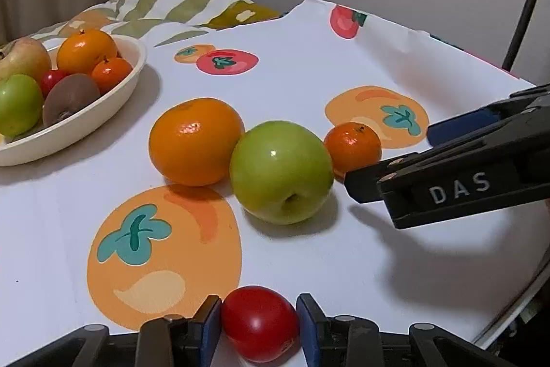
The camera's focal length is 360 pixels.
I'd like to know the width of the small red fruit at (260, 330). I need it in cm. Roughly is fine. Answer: 3 cm.
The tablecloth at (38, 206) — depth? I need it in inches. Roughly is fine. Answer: 8 in.
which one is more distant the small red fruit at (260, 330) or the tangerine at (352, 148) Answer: The tangerine.
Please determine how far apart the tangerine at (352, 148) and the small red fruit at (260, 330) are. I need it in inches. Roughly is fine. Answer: 5 in.
